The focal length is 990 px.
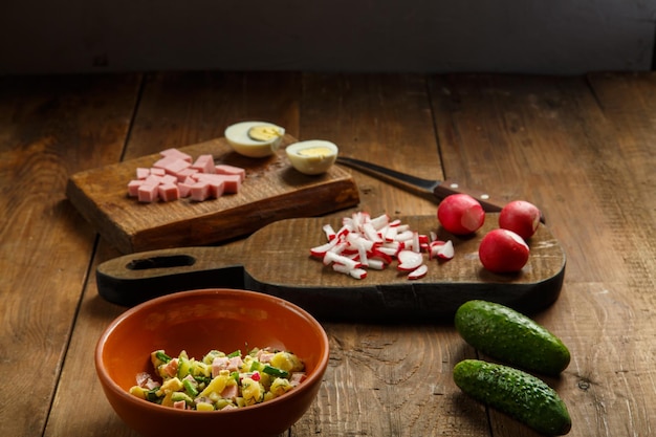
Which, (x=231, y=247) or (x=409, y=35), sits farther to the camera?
(x=409, y=35)

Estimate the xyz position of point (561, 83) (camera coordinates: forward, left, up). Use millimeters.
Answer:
(3607, -852, 494)

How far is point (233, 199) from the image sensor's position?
257 centimetres

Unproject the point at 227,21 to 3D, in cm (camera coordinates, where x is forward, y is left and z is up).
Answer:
(370, 37, 74)

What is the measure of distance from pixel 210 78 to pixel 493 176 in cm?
127

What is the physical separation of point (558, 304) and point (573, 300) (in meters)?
0.04

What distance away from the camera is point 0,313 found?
221cm

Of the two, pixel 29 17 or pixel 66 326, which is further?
pixel 29 17

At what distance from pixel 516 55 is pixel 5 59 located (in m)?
1.93

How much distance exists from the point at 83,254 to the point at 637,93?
2.04m

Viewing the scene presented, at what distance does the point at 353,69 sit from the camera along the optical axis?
3.76 m

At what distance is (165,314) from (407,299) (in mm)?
542

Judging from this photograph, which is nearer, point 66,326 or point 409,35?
point 66,326

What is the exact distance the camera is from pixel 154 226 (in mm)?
2422

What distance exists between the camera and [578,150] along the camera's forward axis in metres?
3.05

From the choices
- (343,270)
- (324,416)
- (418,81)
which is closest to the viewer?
(324,416)

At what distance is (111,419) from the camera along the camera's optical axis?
185 centimetres

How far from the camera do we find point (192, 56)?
3.75 metres

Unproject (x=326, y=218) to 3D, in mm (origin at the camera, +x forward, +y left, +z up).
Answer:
(2453, 4, 0)

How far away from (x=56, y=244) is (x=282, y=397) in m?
1.13

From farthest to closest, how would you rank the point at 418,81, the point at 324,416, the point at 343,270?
the point at 418,81 > the point at 343,270 > the point at 324,416

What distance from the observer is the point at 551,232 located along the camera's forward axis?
2.49 m

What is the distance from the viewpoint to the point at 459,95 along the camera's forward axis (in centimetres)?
349
